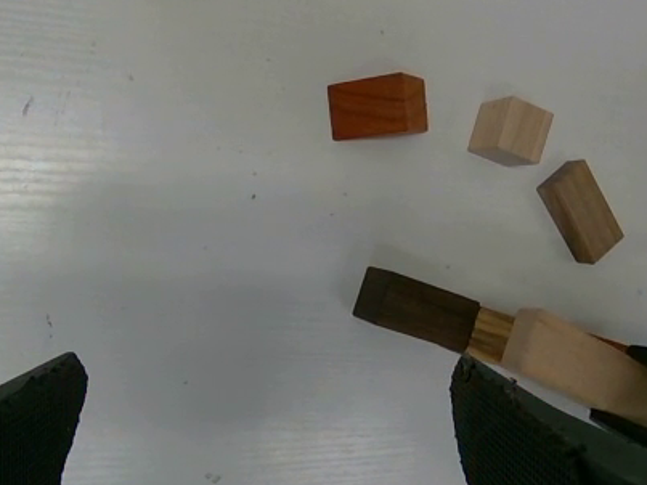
### Is the separation between the brown block located at <575, 203> and the tool tip below 44 centimetres? Yes or no?
yes

